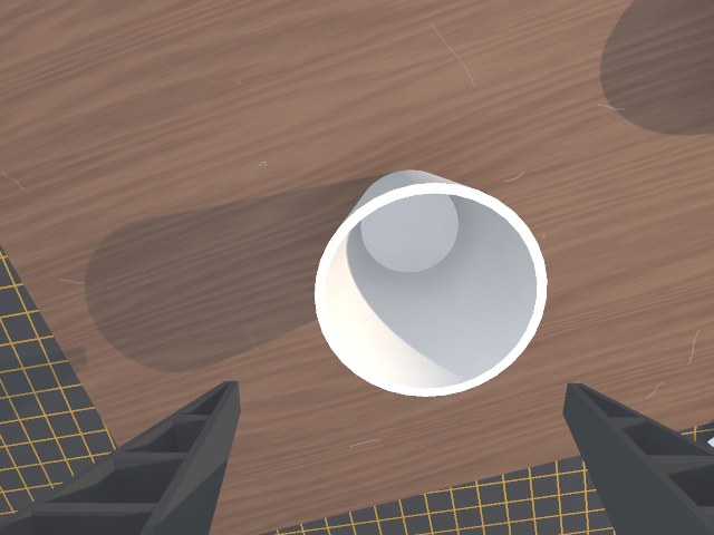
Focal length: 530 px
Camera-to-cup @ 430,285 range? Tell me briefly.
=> Roughly 23.0 cm from the viewpoint.
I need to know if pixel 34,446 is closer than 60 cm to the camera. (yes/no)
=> yes
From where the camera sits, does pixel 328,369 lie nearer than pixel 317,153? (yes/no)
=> no
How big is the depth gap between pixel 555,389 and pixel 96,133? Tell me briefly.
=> Just about 4.0 cm.
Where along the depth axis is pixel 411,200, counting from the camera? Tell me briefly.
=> 23.3 cm.
